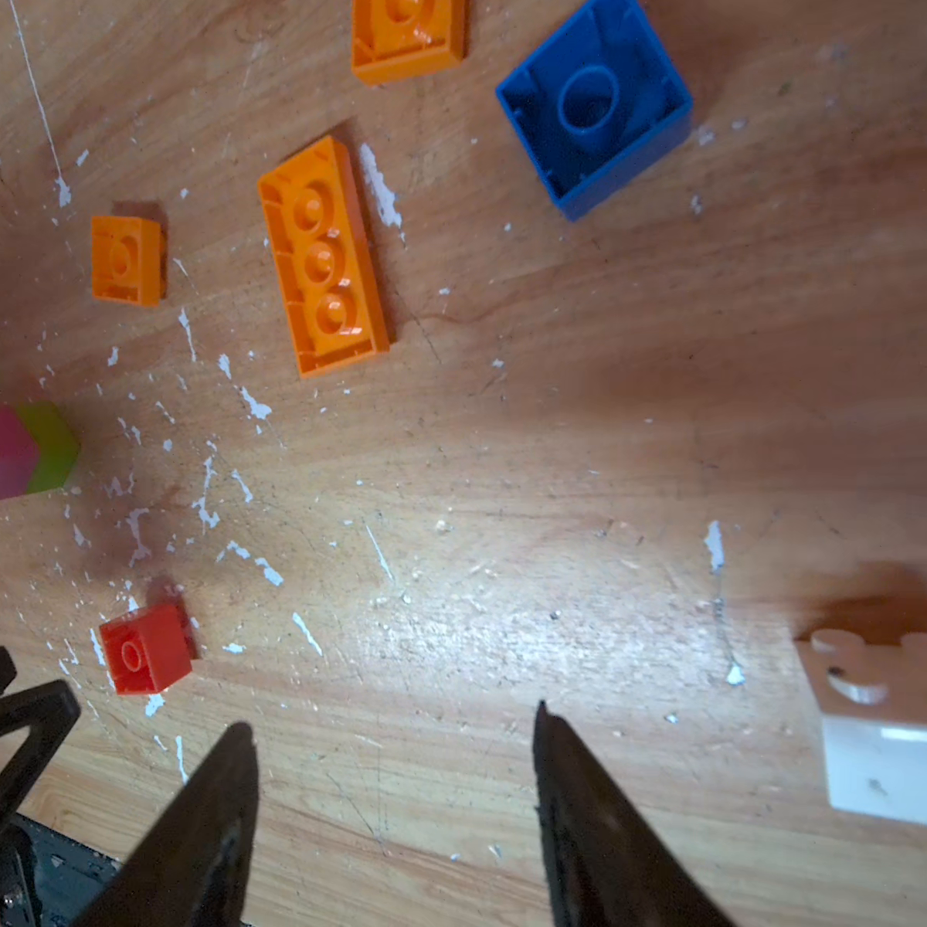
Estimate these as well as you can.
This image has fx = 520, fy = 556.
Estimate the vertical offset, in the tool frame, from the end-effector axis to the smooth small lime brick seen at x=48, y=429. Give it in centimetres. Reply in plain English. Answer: For the arm to point straight at the smooth small lime brick seen at x=48, y=429, its up/down shift in the tool frame is 2.2 cm down.
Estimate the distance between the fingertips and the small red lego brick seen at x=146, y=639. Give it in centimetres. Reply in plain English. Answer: About 17.7 cm from the small red lego brick seen at x=146, y=639.
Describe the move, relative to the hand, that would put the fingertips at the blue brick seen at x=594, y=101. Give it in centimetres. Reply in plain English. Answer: The blue brick seen at x=594, y=101 is 4.6 cm to the right, 10.2 cm up and 8.3 cm forward.
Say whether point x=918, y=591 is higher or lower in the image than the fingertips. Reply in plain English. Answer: Point x=918, y=591 is higher in the image.
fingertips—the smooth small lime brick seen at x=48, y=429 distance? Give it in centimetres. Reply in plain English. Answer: I'd put it at 25.5 cm.
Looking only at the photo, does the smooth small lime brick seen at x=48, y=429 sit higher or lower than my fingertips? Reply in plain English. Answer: In the photo, the smooth small lime brick seen at x=48, y=429 appears higher than the fingertips.
